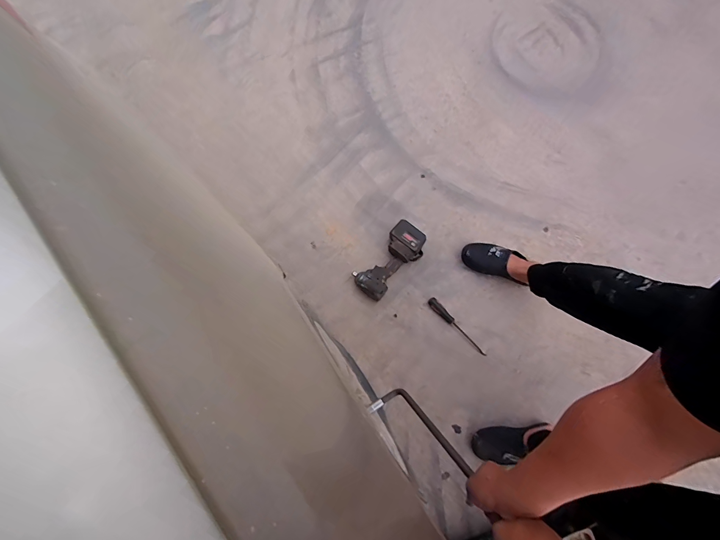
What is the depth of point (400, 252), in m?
1.12
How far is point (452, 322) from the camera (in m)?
1.14
